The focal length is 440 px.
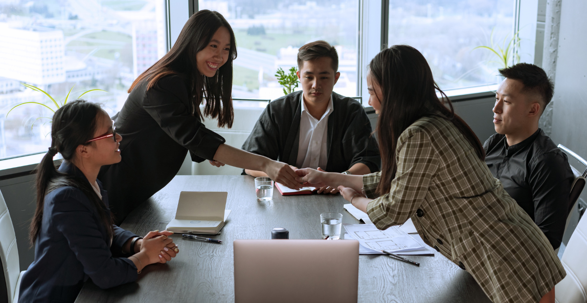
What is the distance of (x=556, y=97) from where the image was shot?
12.2 feet

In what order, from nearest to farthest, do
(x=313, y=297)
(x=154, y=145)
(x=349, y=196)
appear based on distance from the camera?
(x=313, y=297), (x=349, y=196), (x=154, y=145)

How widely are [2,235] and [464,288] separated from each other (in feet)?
5.20

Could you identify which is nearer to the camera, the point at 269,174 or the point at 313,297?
the point at 313,297

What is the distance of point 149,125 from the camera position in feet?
5.98

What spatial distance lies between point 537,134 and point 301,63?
1.27 metres

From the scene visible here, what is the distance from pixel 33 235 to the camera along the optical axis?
4.22 feet

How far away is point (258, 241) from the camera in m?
1.03

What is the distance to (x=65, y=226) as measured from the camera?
1204 mm

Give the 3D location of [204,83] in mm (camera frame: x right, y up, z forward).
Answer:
(-423, 322, 2115)

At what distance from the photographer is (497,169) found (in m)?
2.01

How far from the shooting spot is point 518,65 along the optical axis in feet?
6.47

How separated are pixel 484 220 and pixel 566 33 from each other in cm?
319

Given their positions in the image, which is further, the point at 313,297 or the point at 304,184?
the point at 304,184

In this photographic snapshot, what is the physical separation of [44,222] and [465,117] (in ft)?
13.4

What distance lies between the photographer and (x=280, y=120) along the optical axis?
2.57 metres

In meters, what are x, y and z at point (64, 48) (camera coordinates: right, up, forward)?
(-1.54, 0.69, 2.99)

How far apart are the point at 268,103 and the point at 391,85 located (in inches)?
58.3

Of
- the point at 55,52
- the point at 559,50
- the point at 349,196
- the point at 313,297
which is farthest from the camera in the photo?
the point at 559,50

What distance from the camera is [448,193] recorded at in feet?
3.90

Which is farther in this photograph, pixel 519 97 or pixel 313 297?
pixel 519 97

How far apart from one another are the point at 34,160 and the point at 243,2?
1.96 metres

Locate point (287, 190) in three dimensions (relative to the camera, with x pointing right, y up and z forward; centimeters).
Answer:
(-3, -18, 204)
